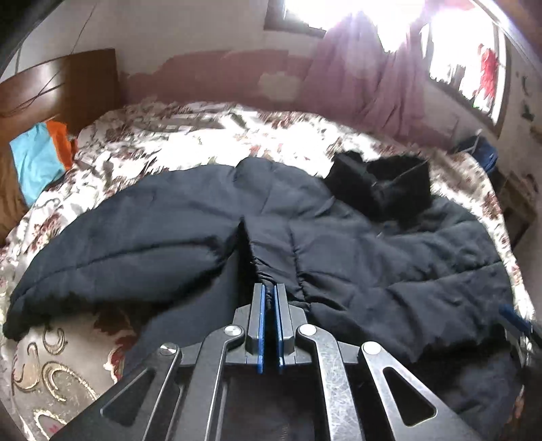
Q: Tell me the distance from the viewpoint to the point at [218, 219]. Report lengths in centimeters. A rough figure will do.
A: About 18 centimeters from the camera.
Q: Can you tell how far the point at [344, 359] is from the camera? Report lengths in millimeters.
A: I'd say 64 millimeters.
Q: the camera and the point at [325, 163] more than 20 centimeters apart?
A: Yes.
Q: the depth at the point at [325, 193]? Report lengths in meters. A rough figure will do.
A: Approximately 0.29 meters.
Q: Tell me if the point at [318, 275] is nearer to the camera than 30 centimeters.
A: Yes.
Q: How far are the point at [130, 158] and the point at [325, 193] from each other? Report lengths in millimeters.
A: That's roughly 531 millimeters.
